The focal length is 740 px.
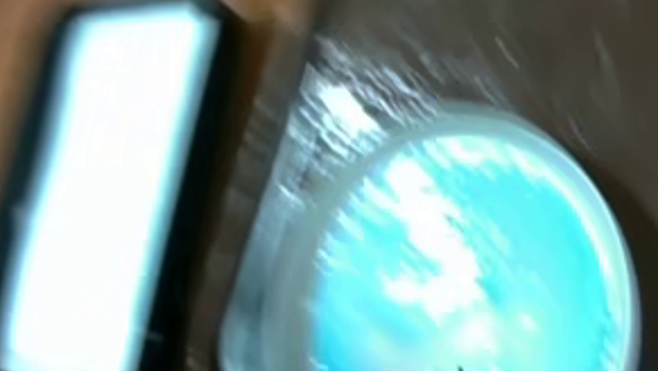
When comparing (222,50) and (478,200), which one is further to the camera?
(222,50)

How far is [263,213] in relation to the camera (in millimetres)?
434

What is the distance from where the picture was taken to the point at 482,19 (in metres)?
0.370

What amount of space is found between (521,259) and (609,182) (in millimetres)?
53

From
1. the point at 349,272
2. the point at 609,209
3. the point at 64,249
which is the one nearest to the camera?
the point at 609,209

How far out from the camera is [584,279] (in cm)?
31.0

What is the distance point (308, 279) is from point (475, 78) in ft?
0.460

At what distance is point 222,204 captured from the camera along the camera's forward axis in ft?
1.489

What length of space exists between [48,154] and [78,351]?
14.9 cm

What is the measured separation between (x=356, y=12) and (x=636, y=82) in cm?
17.5

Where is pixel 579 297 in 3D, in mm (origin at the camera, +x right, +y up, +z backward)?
(109, -49, -309)

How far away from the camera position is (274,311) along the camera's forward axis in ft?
1.357

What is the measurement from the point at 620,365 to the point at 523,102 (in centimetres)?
12.8

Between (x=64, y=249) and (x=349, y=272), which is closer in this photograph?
(x=349, y=272)

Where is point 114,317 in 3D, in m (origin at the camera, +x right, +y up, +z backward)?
(-0.130, -0.081, -0.482)

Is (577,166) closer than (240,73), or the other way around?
(577,166)

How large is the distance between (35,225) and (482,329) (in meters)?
0.353

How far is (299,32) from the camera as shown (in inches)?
17.68

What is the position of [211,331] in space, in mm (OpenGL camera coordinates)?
(-65, -82, -437)

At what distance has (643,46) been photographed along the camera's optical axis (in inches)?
12.37

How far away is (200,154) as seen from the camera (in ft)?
1.496

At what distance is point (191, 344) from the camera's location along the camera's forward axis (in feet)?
1.455

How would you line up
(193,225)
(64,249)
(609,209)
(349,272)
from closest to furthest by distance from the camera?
(609,209)
(349,272)
(193,225)
(64,249)
